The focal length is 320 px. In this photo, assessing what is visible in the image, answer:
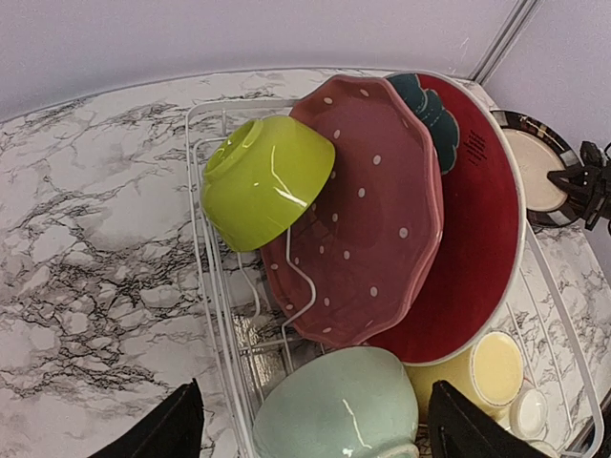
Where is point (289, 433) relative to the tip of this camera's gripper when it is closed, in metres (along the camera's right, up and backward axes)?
(-0.013, -0.058, -0.065)

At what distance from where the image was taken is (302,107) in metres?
0.251

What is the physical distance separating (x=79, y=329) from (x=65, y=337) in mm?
18

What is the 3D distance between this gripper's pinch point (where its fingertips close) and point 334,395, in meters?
0.086

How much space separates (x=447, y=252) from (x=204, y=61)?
45.3 cm

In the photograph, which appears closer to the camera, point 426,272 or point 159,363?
point 426,272

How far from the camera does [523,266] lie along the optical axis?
0.402m

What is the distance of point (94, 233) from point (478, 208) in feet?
1.134

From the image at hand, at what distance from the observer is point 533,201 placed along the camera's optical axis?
391 mm

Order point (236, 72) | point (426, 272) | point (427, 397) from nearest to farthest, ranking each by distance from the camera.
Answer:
point (426, 272) → point (427, 397) → point (236, 72)

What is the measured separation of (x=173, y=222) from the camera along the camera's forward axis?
315mm

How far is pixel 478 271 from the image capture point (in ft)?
0.549

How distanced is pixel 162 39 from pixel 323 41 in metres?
0.264

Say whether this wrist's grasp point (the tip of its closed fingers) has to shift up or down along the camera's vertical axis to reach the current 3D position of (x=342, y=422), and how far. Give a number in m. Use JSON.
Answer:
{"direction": "down", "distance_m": 0.051}

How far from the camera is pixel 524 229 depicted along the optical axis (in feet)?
0.437

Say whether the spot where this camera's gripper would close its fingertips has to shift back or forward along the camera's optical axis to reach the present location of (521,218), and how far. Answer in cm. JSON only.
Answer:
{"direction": "forward", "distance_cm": 4.0}

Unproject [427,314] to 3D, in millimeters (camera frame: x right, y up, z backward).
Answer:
(77, -53, -202)

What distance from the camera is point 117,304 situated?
262 millimetres

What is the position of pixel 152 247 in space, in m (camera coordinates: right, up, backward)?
(-0.160, -0.012, -0.297)

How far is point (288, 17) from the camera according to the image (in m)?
0.423

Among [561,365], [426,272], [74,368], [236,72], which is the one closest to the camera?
[426,272]

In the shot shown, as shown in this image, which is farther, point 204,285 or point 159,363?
point 204,285

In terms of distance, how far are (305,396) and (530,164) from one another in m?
0.479

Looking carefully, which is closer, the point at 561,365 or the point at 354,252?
the point at 354,252

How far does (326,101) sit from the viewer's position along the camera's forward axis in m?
0.237

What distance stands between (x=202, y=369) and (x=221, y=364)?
0.056 feet

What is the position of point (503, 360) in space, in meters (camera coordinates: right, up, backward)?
(0.133, -0.087, -0.185)
